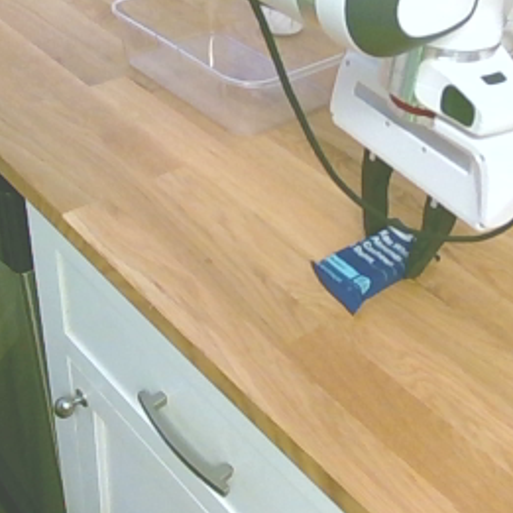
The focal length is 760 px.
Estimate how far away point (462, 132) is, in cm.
54.4
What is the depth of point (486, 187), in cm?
54.5
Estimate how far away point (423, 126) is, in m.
0.595
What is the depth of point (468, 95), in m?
0.527
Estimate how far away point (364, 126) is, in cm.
65.4
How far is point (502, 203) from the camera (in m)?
0.556
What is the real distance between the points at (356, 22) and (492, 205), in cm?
17.9
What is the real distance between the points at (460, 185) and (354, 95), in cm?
13.6
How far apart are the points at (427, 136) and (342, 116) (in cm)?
10.5
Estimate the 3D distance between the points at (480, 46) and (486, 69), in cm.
1.9
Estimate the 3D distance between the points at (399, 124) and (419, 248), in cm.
10.8
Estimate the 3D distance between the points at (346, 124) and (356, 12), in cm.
22.7
